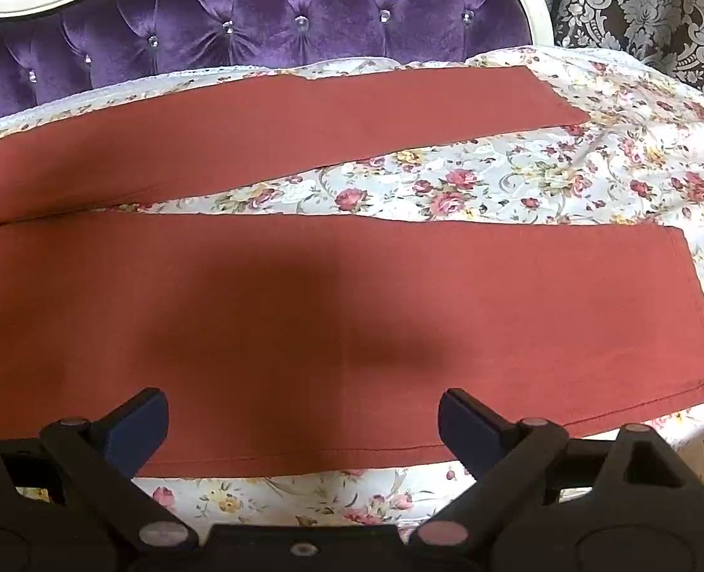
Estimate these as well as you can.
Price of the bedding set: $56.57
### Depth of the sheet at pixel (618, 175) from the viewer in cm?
35.9

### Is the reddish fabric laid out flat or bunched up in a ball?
The reddish fabric is laid out flat.

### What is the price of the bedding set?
The bedding set is priced at $56.57.

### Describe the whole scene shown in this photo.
A piece of plain reddish cloth with two long sections lies on a bed covered in pale floral fabric. Behind it is a purple tufted headboard with shiny buttons and a cream edge. Two dark gripper fingers reach in from the bottom of the view.

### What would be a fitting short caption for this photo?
Reddish cloth spread on a floral bed

